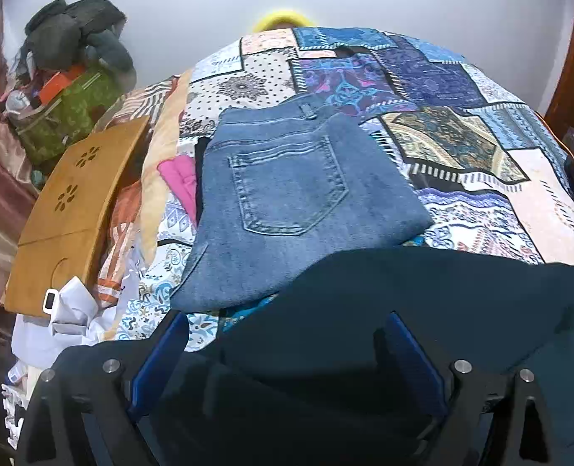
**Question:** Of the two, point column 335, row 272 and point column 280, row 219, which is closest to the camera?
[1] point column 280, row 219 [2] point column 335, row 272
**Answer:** 2

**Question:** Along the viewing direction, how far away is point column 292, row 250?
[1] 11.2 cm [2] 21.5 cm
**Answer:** 2

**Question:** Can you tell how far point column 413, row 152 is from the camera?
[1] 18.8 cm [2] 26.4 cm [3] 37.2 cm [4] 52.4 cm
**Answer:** 2

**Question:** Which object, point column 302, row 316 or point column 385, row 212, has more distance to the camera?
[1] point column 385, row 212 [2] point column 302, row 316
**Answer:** 1

